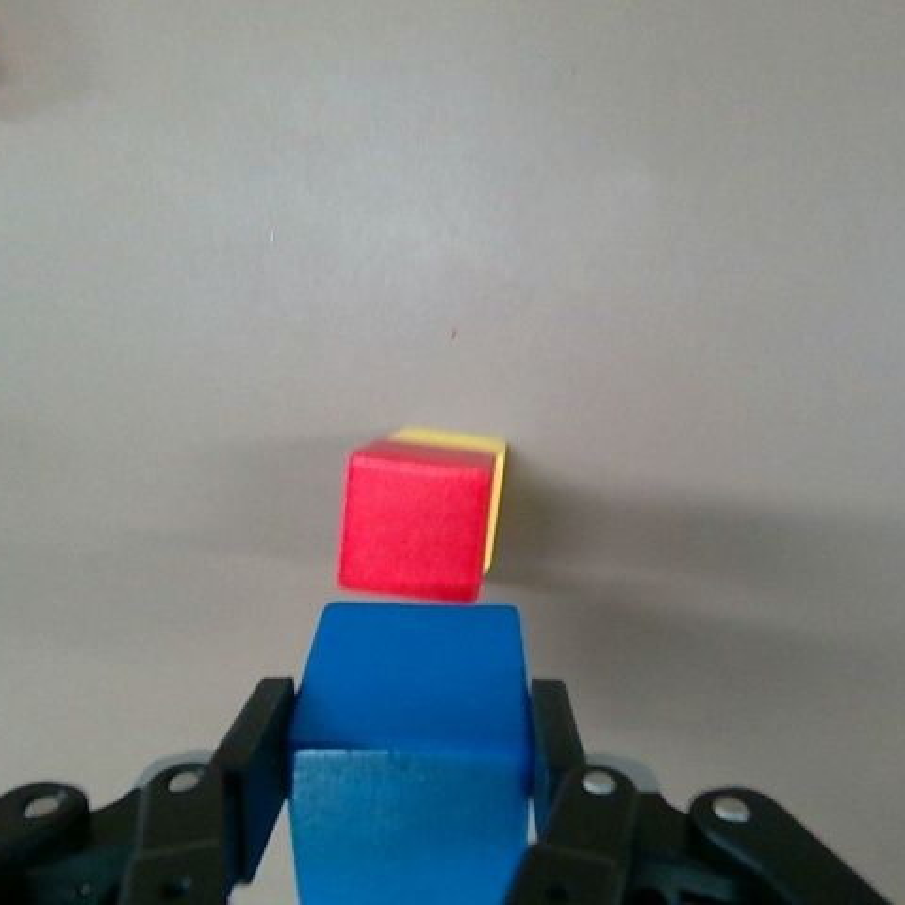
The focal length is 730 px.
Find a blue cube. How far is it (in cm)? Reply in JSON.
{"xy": [413, 745], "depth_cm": 13.0}
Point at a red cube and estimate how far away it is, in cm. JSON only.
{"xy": [413, 523], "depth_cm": 24.6}
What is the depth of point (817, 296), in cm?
31.9
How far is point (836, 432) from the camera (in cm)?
32.7
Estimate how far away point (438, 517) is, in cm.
24.5
